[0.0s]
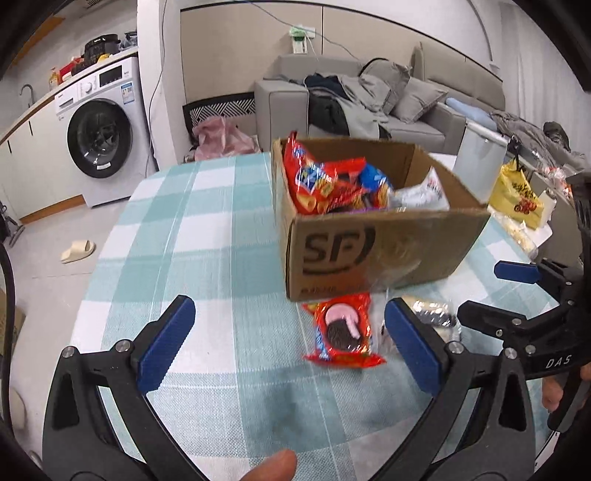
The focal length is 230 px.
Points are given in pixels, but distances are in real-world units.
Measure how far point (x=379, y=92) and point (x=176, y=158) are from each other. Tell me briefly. The estimated distance from point (x=176, y=158) to point (x=379, y=92) is 161.1 cm.
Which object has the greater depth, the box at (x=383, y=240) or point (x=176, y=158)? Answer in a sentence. Given the box at (x=383, y=240) and point (x=176, y=158), the farther one from the lens is point (x=176, y=158).
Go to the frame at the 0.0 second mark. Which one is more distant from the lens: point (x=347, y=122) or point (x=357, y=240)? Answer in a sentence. Of point (x=347, y=122) and point (x=357, y=240), the one with the larger depth is point (x=347, y=122).
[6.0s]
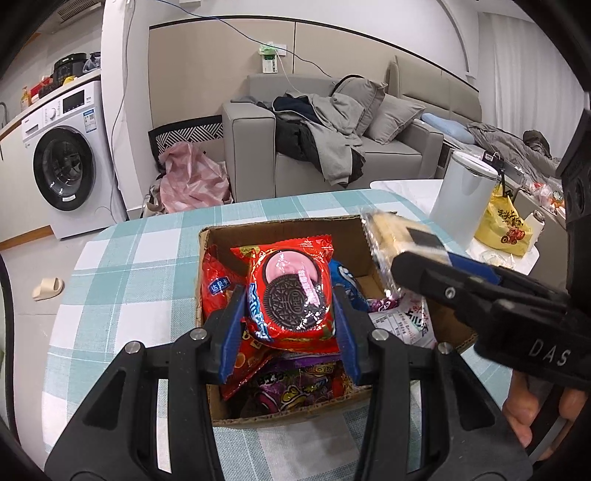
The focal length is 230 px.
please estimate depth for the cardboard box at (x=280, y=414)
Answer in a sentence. Looking through the camera, the cardboard box at (x=280, y=414) is about 10.9 cm away.
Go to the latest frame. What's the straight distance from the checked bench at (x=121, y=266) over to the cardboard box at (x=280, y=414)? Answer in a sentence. distance from the checked bench at (x=121, y=266) to the cardboard box at (x=280, y=414) is roughly 41.2 cm
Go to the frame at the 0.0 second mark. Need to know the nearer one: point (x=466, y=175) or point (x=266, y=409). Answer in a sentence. Of point (x=466, y=175) and point (x=266, y=409), the shallower in depth is point (x=266, y=409).
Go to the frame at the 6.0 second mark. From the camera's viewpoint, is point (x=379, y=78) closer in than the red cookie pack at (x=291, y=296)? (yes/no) no
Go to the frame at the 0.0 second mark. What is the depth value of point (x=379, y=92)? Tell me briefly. The z-distance from the camera to point (x=379, y=92) is 140.5 cm.
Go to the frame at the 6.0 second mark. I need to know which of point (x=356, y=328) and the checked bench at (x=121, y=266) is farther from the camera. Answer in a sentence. Between the checked bench at (x=121, y=266) and point (x=356, y=328), the one that lies farther from the camera is the checked bench at (x=121, y=266).
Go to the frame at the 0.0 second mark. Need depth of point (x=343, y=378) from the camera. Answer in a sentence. As far as I can tell, point (x=343, y=378) is 20.1 cm from the camera.
